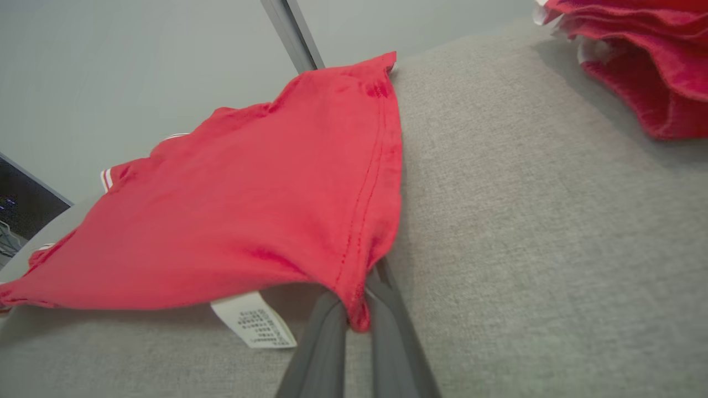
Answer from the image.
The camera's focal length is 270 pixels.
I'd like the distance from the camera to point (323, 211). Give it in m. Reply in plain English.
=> Point (323, 211) appears at a camera distance of 0.136 m.
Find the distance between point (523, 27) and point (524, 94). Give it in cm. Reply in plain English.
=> The distance of point (523, 27) from point (524, 94) is about 14.1 cm.
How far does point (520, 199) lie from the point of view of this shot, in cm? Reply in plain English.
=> Point (520, 199) sits 13.0 cm from the camera.
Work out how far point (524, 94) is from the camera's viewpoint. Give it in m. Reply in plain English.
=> In camera coordinates, point (524, 94) has a depth of 0.181 m.
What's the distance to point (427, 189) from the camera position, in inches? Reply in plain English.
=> Point (427, 189) sits 6.1 in from the camera.
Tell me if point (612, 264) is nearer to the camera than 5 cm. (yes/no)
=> no
